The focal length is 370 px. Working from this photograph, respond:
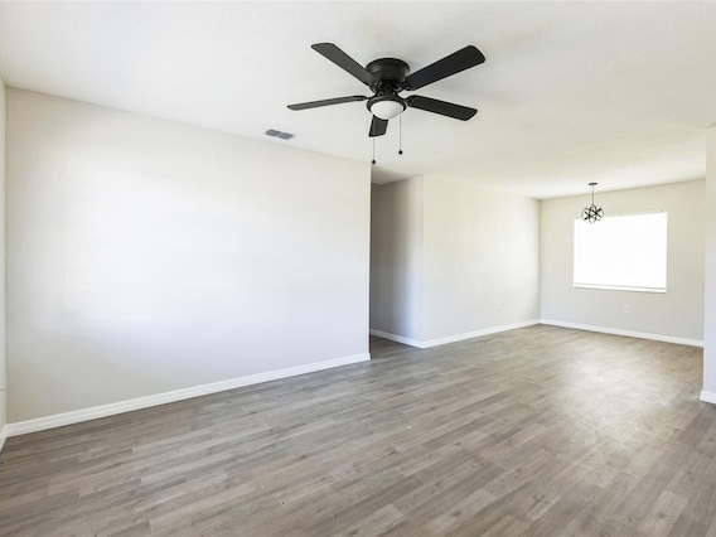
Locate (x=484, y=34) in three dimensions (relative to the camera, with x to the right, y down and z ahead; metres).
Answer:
(0.70, -1.29, 1.99)

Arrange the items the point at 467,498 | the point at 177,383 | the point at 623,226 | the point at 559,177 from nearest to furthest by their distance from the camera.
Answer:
the point at 467,498 → the point at 177,383 → the point at 559,177 → the point at 623,226

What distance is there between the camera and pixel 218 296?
12.2ft

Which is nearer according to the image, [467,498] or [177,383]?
[467,498]

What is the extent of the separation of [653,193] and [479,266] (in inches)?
120

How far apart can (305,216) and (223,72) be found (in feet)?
6.24

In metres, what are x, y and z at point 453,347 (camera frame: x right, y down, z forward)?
(1.45, 1.19, 5.48)

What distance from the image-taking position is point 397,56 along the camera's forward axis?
7.28 feet

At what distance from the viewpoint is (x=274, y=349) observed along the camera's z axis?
408 cm

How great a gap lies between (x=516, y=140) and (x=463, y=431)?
2.91 m

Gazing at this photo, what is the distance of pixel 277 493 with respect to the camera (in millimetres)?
2122

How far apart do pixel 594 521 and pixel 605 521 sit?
0.06 m

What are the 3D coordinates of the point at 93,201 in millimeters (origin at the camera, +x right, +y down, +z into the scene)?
(-2189, -561, 3134)

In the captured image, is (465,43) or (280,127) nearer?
(465,43)

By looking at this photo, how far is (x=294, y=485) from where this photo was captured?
2.18 metres

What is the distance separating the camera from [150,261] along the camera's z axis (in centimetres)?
336

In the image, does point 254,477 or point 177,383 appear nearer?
point 254,477

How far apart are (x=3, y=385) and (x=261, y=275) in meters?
2.10

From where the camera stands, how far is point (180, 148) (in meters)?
3.48

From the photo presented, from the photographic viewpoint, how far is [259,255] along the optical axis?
13.0 feet

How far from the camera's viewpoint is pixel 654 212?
5836mm

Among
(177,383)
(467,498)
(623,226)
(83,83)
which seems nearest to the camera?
(467,498)

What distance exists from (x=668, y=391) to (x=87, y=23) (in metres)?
5.55
